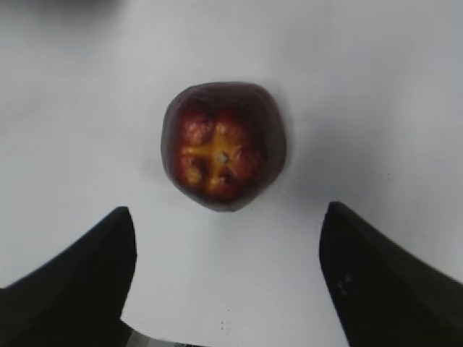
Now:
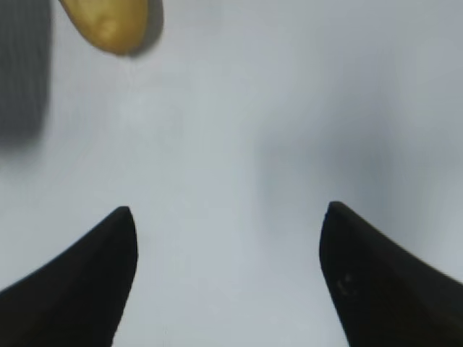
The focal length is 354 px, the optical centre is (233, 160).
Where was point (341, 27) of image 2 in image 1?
out of view
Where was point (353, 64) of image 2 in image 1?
out of view
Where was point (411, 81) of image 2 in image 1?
out of view
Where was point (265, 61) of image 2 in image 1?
out of view
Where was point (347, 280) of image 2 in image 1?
on the gripper
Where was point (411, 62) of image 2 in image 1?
out of view
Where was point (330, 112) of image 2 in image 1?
out of view
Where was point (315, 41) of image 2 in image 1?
out of view
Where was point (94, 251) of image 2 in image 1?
on the gripper
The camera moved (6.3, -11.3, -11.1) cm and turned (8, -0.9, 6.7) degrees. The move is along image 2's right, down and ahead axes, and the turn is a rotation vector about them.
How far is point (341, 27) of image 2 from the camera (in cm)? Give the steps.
In image 1: out of view, so can't triangulate
Estimated depth: about 30.9 cm
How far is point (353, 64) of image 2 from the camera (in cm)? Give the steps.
In image 1: out of view, so can't triangulate
Estimated depth: about 31.3 cm
